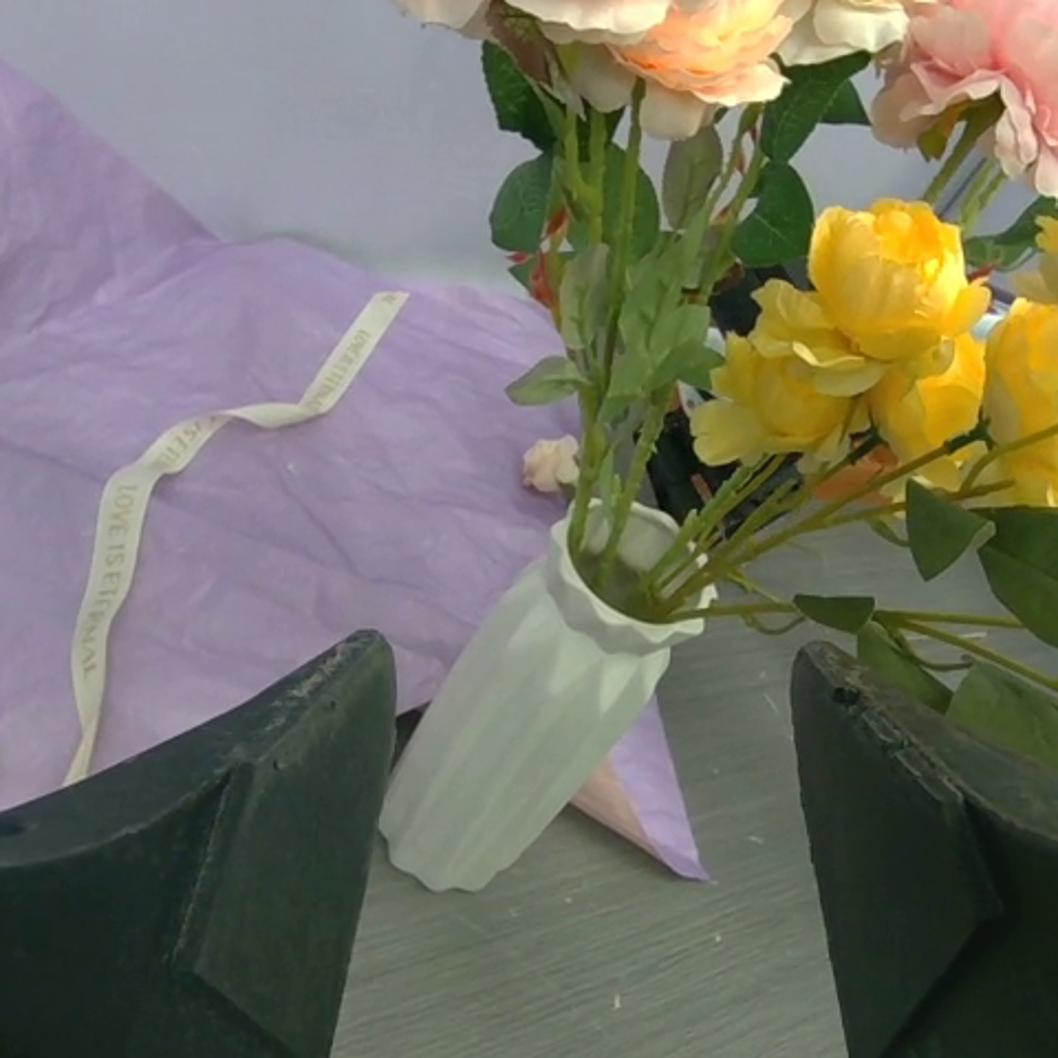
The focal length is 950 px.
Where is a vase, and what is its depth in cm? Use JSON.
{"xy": [554, 673], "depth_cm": 37.4}
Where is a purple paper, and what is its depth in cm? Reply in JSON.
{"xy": [29, 318], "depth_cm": 61.6}
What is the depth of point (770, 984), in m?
0.55
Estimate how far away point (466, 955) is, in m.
0.49
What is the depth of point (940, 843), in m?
0.08
